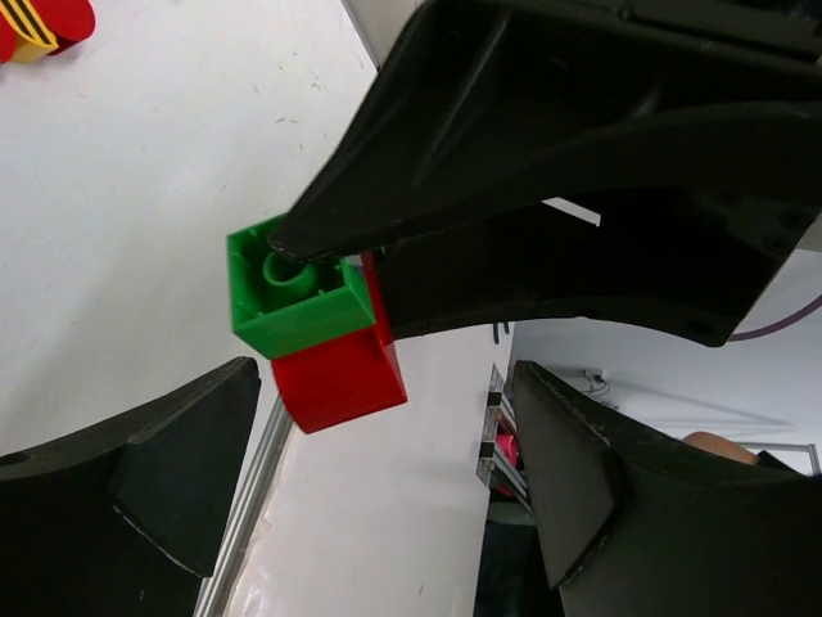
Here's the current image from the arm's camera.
Tell the distance of the fingers tips to the red lego at (341, 379). I need it in centimeters. Answer: The gap from the gripper tips to the red lego at (341, 379) is around 1.8 centimeters.
Can you see if the green lego at (289, 307) is left of the fingertips? Answer: yep
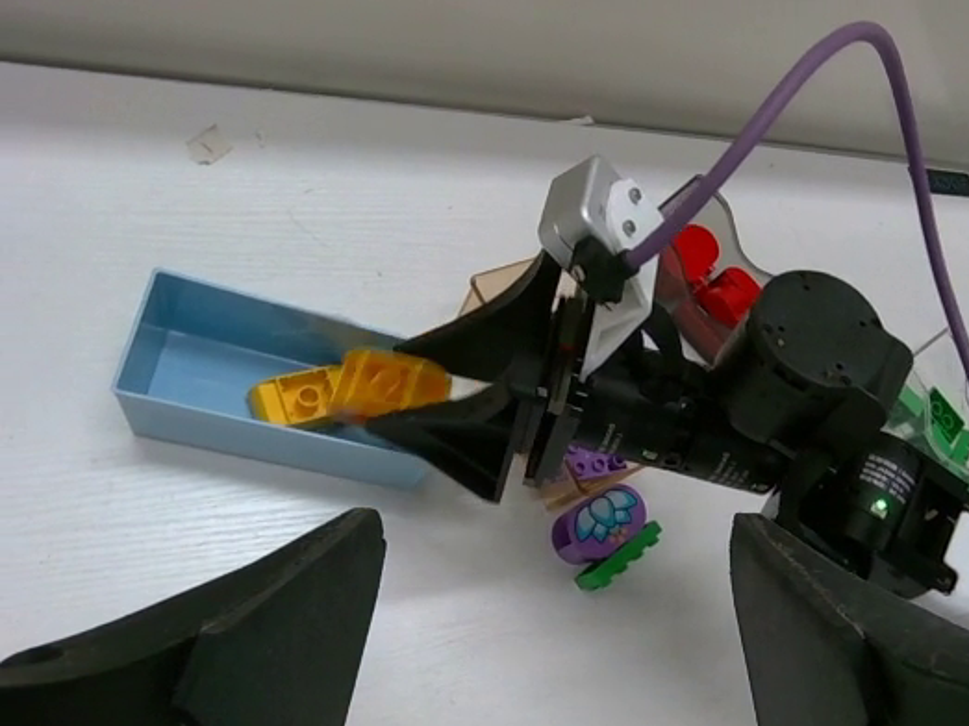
Tell the distance of the fingers tips to the purple lego at (586, 536). I need it in centimeters. Answer: The gap from the gripper tips to the purple lego at (586, 536) is around 33.9 centimeters.
Can you see if the yellow-orange lego at (289, 400) is left of the fingertips? Answer: yep
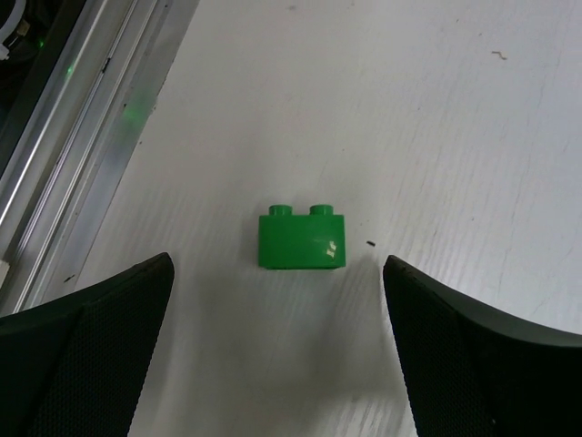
Tell the distance of the fingers tips to the small green lego. I need it in centimeters. Answer: The gap from the gripper tips to the small green lego is around 2.3 centimeters.
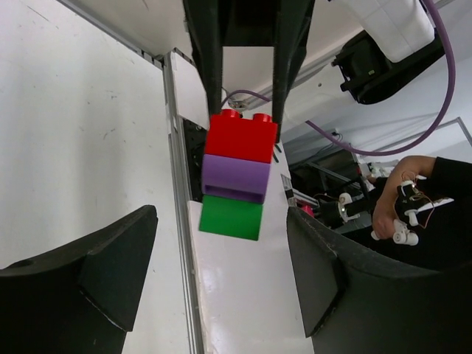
Tell the distance of the fingers tips to the red-on-green brick at (233, 217). I need it in centimeters. Answer: The gap from the gripper tips to the red-on-green brick at (233, 217) is around 0.8 centimeters.
